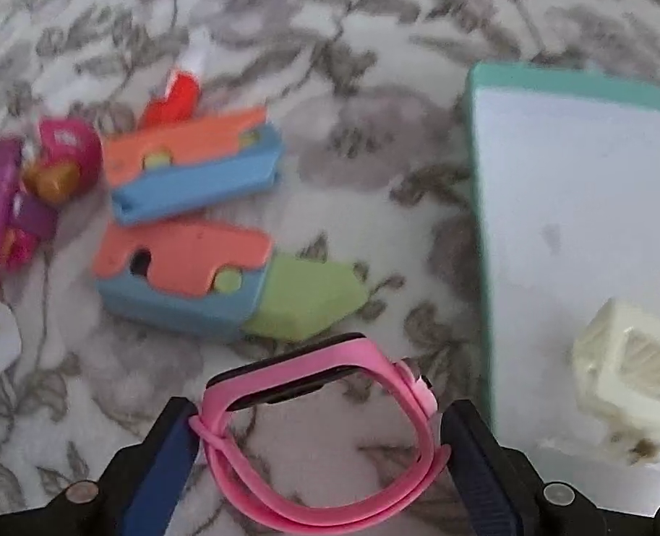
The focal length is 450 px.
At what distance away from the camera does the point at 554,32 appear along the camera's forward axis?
204 mm

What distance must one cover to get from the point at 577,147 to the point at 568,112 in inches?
0.65

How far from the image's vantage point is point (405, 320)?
0.156 metres

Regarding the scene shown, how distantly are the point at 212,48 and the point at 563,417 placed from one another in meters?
0.242

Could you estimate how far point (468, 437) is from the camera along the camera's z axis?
0.090 m

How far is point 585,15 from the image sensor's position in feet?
0.685

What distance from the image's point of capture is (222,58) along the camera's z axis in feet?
0.703

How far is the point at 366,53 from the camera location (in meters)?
0.204

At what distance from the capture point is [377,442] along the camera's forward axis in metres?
0.142

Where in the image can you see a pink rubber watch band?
[318,446]

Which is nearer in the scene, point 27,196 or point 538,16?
point 27,196

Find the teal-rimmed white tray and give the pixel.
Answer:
[481, 283]

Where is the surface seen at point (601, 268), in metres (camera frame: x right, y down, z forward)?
(0.107, -0.001, 0.152)

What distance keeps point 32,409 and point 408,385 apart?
160 mm

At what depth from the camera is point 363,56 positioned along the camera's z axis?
8.02 inches

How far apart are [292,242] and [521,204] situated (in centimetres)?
9.2

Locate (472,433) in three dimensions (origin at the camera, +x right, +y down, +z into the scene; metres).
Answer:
(0.032, 0.036, 0.090)

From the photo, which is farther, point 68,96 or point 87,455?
point 68,96

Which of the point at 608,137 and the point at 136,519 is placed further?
the point at 608,137
